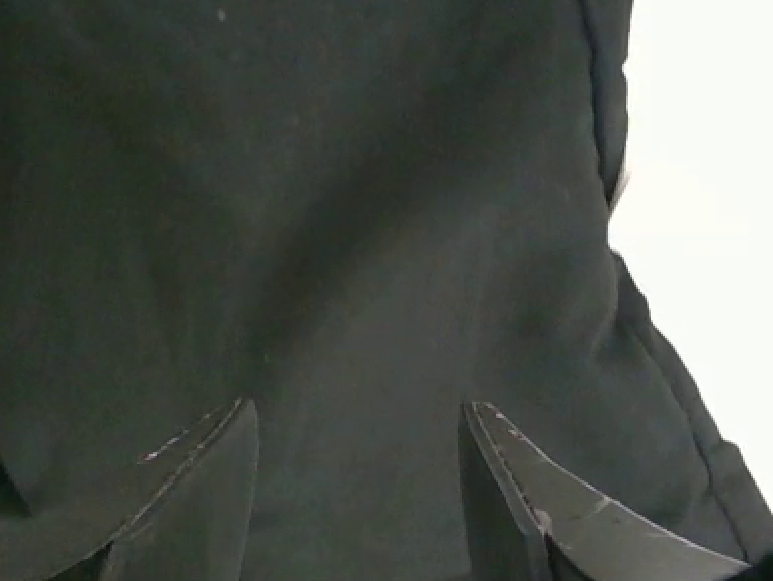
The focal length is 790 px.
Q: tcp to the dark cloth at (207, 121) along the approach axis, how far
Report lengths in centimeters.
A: Roughly 9.5 cm ahead of the tips.
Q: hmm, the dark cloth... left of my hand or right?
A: The answer is left.
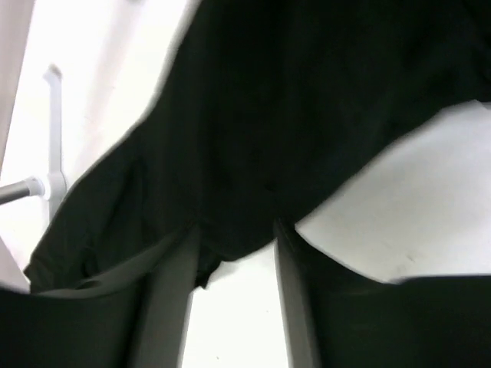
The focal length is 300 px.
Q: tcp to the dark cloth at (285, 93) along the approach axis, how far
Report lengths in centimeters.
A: Roughly 10.2 cm ahead of the tips.
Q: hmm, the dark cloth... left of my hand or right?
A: The answer is right.
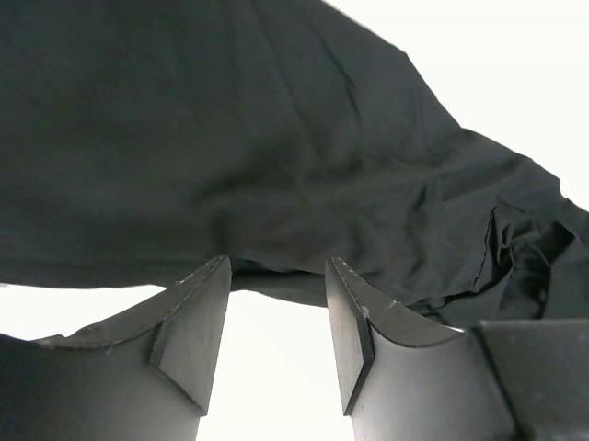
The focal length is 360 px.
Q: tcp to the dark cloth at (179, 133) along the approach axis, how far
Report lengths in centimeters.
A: Roughly 10.5 cm ahead of the tips.
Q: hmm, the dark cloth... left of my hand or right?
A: The answer is left.
